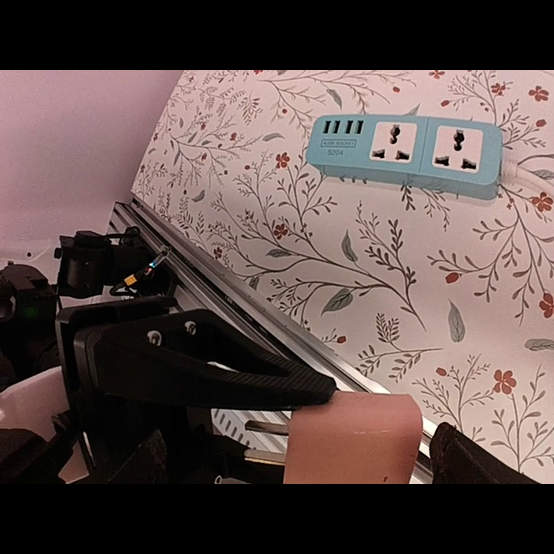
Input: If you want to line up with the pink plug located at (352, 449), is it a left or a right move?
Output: right
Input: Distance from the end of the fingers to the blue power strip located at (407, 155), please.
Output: 20.3 cm
